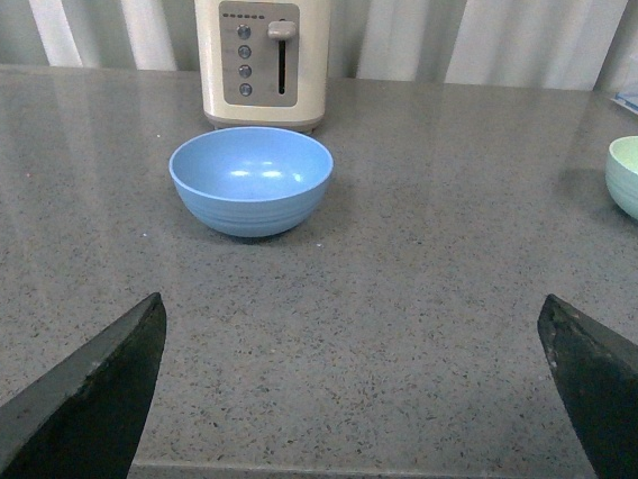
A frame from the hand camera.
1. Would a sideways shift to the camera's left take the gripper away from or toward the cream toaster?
Toward.
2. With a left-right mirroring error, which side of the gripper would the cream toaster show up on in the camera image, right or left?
Right.
